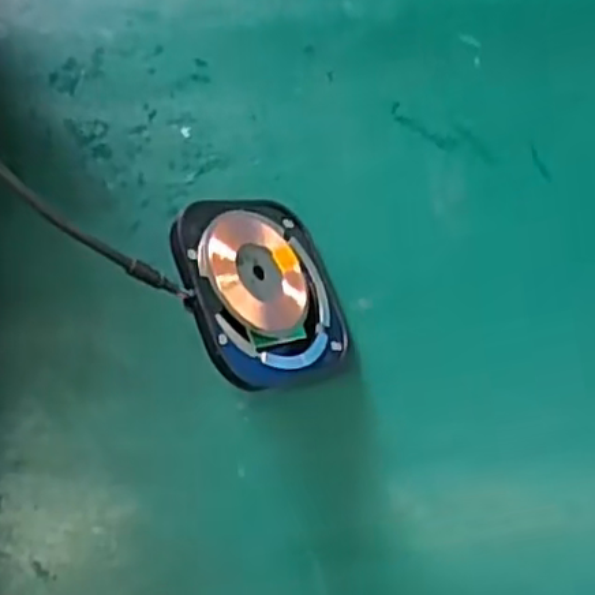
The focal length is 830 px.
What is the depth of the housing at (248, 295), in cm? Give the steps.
Endpoints: (219, 200), (296, 384)
Real span ≈ 6.2 cm
Apparent span = sqrt((296 - 219)^2 + (384 - 200)^2) = 199 px
Distance = focal length * real span / apparent span = 830 * 6.2 / 199 = 25.9 cm
